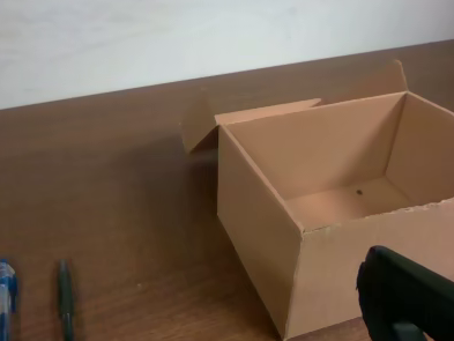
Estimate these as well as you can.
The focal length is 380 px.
**How far should the hand move laterally to line up with the dark pen at (65, 282) (centimetres)? No need to be exact. Number only. Use signs: + is right.**
-9

**Report the blue pen at (6, 273)'s offset above or below the gripper's aim line in the end effector's frame. Answer in centimetres. No need to be exact. Number only. Positive means down.**
16

**Is the blue pen at (6, 273) sitting left or right of the fingertips?**
left

